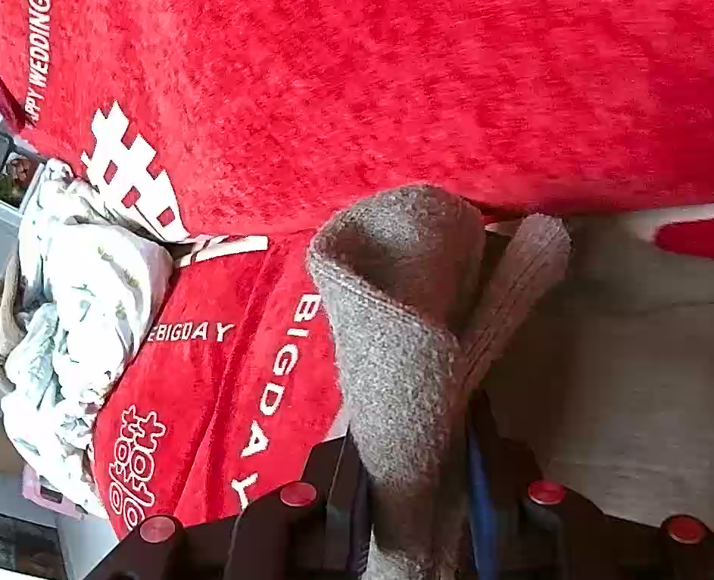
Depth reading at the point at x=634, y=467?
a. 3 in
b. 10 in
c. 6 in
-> c. 6 in
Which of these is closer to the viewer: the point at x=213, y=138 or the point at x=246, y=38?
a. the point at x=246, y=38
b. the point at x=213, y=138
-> a. the point at x=246, y=38
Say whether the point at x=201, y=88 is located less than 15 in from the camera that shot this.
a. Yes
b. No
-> a. Yes
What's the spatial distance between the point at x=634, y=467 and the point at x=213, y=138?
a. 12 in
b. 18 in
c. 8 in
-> a. 12 in
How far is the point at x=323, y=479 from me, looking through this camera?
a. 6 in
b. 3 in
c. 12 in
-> b. 3 in
